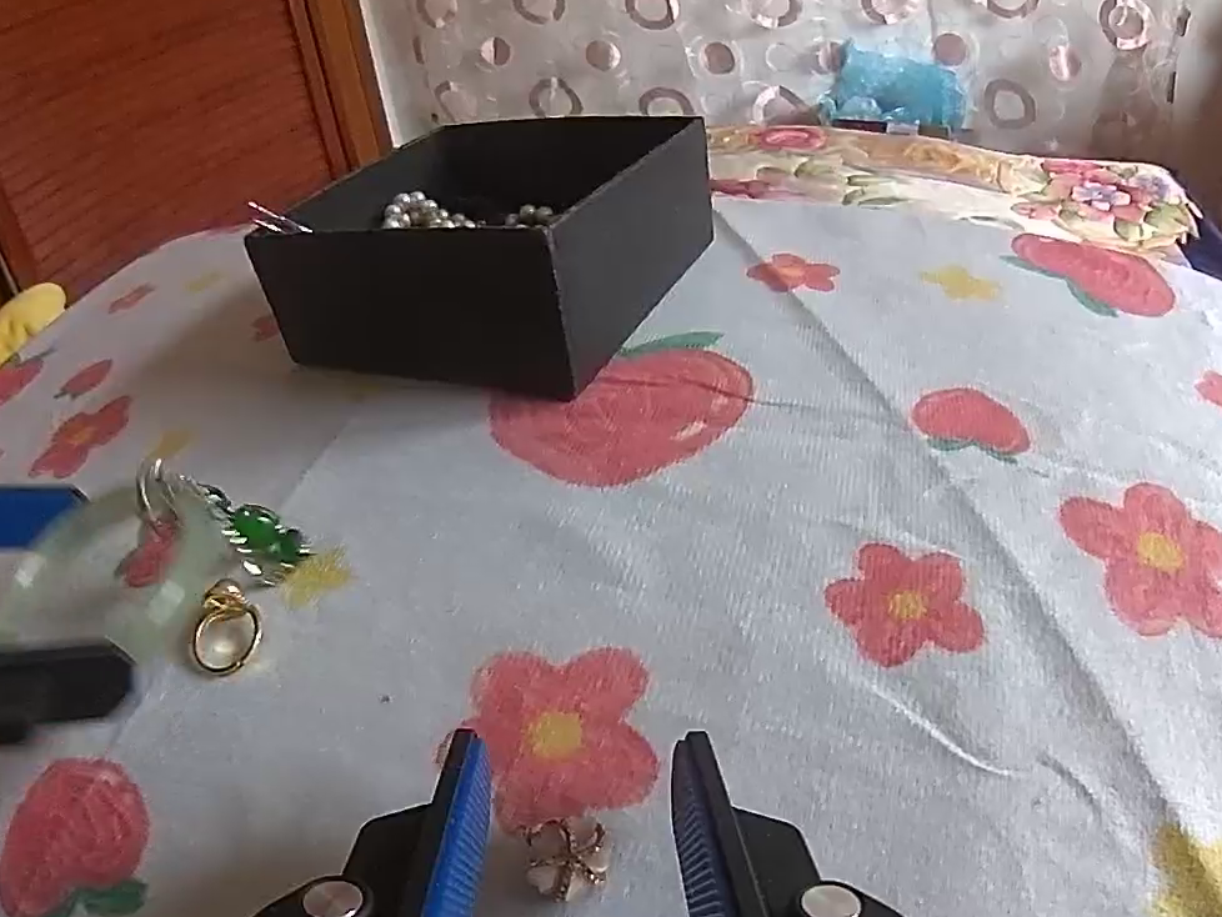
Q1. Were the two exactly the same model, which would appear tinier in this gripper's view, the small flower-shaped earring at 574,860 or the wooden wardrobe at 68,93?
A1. the wooden wardrobe

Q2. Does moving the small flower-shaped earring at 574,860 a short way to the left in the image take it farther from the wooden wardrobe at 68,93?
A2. no

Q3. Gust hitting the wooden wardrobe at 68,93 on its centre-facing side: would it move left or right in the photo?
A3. left

